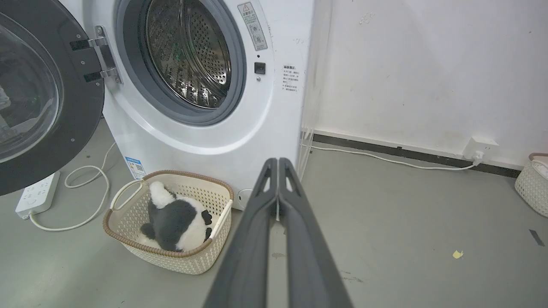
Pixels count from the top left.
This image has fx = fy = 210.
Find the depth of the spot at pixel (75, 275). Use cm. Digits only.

53.6

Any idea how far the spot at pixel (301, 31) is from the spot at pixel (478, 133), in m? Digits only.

0.934

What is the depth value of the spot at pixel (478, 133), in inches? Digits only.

32.3

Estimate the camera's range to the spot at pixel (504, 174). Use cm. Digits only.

87.0

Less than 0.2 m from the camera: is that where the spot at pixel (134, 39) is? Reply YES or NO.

NO

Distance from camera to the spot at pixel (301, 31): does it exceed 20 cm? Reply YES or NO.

YES

